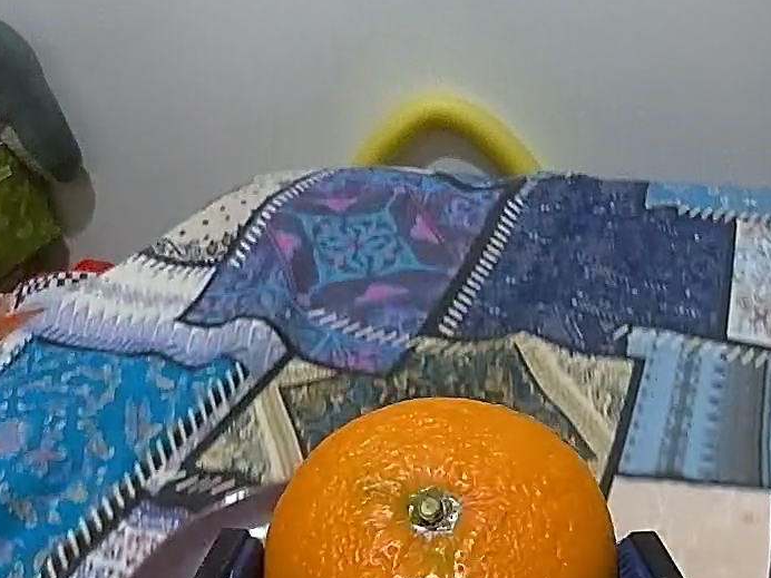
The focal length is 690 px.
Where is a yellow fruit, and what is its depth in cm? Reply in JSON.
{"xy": [438, 571], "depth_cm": 9.4}
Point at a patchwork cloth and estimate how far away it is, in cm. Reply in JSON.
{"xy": [666, 325], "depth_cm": 46.2}
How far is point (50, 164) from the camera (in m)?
1.387
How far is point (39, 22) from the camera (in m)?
1.272
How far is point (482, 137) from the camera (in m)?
1.275
